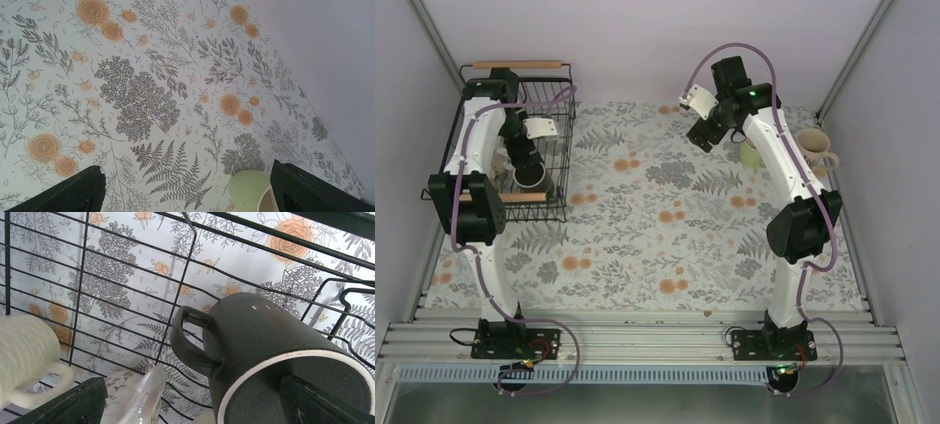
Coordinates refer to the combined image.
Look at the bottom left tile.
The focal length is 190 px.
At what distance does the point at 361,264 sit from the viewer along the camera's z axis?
194 mm

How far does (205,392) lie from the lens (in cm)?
27.0

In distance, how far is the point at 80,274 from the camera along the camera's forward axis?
0.248 meters

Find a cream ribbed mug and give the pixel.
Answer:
(27, 348)

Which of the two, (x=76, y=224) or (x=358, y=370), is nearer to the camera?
(x=358, y=370)

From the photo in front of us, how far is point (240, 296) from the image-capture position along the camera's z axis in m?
0.173

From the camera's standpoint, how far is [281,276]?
0.210 m

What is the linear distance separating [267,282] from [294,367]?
5.64 inches

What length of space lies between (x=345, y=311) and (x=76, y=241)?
322mm

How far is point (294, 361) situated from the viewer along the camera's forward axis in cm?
9.0

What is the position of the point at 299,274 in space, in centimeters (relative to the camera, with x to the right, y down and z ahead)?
(12.1, -4.7, 20.7)

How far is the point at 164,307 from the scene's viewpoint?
24.3 centimetres

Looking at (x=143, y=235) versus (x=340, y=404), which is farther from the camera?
(x=143, y=235)

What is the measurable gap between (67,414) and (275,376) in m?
0.090

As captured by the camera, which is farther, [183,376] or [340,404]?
[183,376]

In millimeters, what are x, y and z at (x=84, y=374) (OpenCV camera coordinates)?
(-161, 89, 295)

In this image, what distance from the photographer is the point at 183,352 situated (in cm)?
10.4

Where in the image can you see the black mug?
[274,340]

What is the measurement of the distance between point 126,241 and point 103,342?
14.2 centimetres
